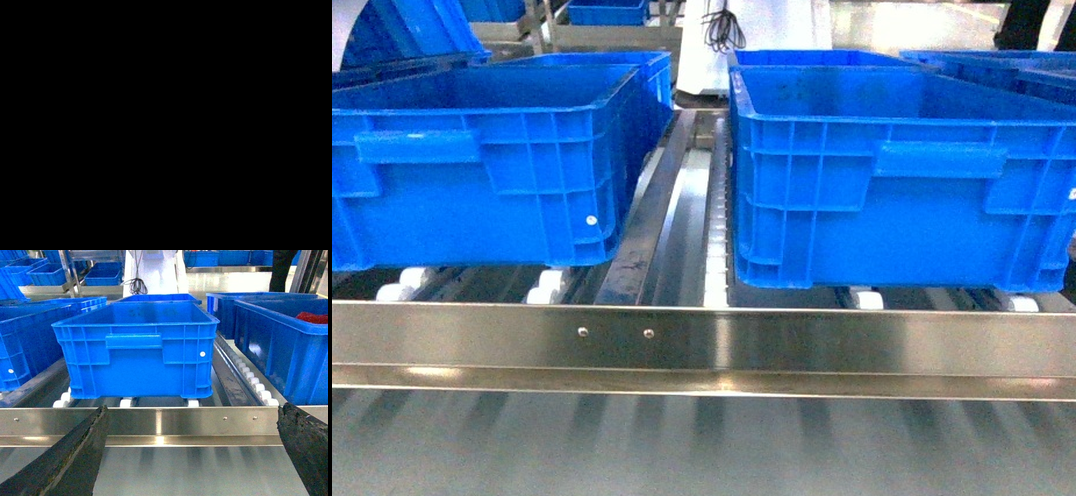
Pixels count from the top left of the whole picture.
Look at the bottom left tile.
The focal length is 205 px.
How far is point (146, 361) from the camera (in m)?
0.40
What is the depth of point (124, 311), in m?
0.79
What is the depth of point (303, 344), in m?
0.37
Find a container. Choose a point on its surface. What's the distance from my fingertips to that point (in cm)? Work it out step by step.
Where the fingertips would meet: pixel (185, 424), depth ~ 10.1 cm
Container: pixel (136, 352), depth ~ 39.2 cm
Forward = object depth - fingertip depth = 39.2 - 10.1 = 29.1 cm
Right of the fingertips ~ -6.8 cm
Down from the fingertips ~ -7.1 cm
Straight-line distance = sqrt(forward**2 + right**2 + down**2) = sqrt(29.1**2 + (-6.8)**2 + (-7.1)**2) = 30.7 cm
